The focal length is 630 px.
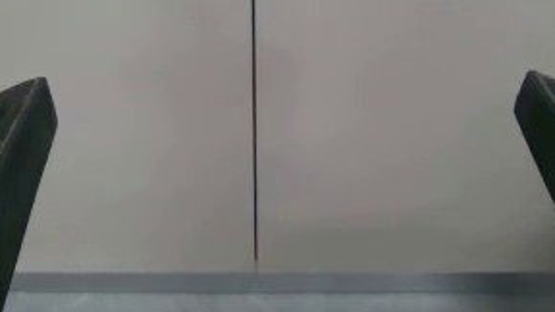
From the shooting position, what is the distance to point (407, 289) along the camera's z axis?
0.859 meters

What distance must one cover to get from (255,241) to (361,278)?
18.0cm

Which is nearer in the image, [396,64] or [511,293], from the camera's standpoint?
[396,64]

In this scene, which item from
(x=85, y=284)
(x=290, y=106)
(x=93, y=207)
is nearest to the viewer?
(x=290, y=106)

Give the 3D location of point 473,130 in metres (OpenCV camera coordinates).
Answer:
(0.192, -0.026, 0.628)

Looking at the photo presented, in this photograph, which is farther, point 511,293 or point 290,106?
point 511,293

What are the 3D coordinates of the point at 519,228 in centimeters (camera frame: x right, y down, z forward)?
(27.1, 8.1, 72.6)

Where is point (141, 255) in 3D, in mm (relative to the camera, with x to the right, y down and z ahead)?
(-162, 117, 744)

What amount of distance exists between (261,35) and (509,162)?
0.298 meters

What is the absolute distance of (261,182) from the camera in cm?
66.9

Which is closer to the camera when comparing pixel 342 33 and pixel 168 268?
pixel 342 33

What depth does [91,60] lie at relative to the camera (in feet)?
1.843

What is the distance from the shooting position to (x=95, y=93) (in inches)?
23.03

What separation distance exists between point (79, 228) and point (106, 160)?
11.4 centimetres

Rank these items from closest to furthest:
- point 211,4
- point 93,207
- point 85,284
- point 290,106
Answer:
point 211,4 < point 290,106 < point 93,207 < point 85,284

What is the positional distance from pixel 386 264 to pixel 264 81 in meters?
0.305

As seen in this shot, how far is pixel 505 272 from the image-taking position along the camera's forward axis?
825 millimetres

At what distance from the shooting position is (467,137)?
2.080ft

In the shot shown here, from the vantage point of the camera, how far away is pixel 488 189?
0.685m

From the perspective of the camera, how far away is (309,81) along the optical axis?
58.4 cm

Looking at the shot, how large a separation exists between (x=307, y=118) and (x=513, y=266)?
1.125ft

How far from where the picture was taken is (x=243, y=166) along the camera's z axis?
65.3cm

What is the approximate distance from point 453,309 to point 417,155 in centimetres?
30.4
